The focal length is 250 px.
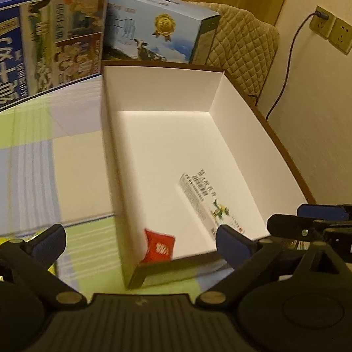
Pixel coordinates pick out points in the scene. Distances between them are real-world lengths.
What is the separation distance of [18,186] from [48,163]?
0.063 m

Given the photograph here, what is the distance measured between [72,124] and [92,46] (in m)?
0.189

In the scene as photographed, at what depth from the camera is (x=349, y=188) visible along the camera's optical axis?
2.124ft

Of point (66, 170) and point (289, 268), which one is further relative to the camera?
point (66, 170)

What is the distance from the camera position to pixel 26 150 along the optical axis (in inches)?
14.35

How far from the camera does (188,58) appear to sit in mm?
455

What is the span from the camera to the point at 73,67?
466 mm

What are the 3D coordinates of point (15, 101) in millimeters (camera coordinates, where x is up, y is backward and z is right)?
(152, -411, -323)

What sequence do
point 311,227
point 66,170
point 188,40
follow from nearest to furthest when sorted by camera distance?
1. point 311,227
2. point 66,170
3. point 188,40

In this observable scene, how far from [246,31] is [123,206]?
70.4 cm

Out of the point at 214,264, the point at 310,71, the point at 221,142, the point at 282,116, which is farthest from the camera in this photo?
the point at 282,116

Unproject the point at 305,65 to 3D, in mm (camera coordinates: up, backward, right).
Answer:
(363, -693, 450)

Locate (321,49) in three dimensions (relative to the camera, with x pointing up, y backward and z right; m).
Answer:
(0.389, -0.615, 0.483)

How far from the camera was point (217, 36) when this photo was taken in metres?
0.632

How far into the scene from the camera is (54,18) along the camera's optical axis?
1.127 feet

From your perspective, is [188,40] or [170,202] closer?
[170,202]

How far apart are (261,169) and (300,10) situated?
653 millimetres

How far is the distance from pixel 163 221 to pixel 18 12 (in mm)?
422

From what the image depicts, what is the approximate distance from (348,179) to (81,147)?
29.92 inches

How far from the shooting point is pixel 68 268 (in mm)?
279

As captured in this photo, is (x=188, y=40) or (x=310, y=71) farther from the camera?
(x=310, y=71)

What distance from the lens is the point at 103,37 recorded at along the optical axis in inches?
18.31

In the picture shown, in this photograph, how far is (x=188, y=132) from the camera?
1.600ft
